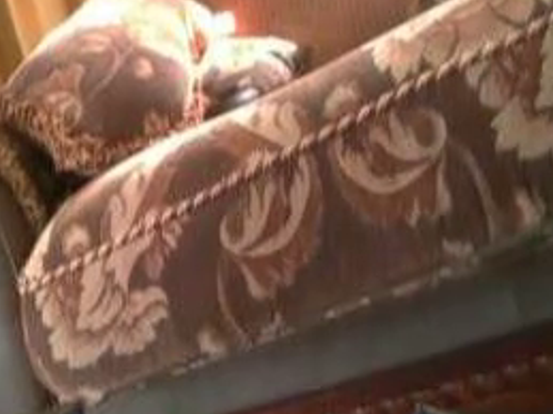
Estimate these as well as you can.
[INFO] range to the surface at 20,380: 40.9 inches.
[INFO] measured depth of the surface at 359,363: 37.4 inches.
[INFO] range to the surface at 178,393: 39.3 inches.
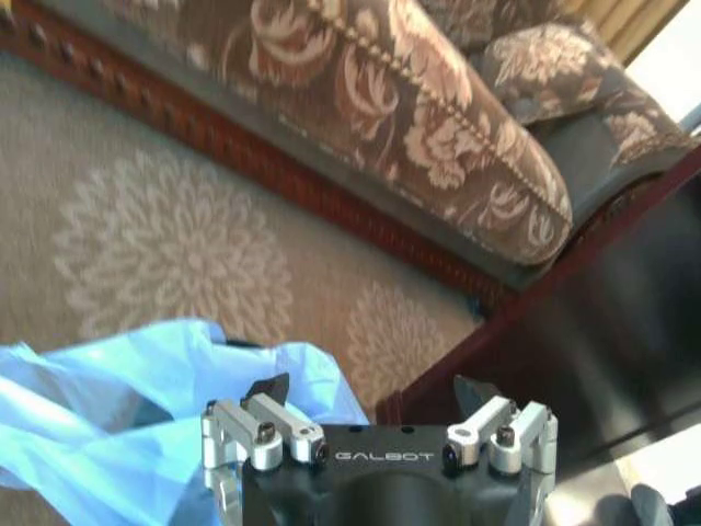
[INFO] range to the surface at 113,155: 28.5 inches.
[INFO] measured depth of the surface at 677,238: 20.7 inches.
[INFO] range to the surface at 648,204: 20.0 inches.
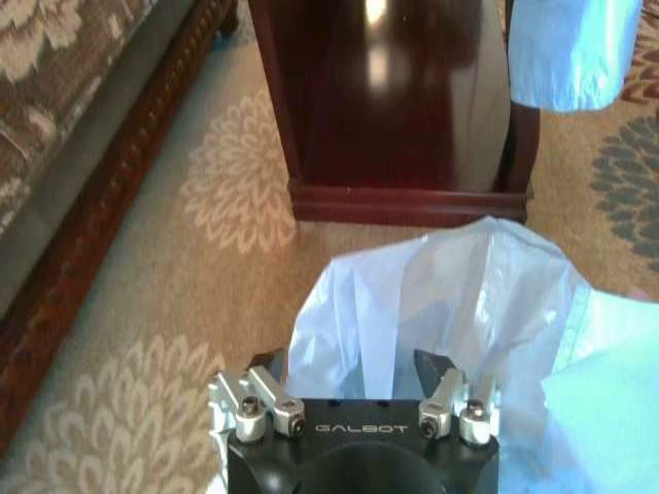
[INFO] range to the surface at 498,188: 23.4 inches.
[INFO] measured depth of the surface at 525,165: 22.1 inches.
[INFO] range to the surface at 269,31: 19.1 inches.
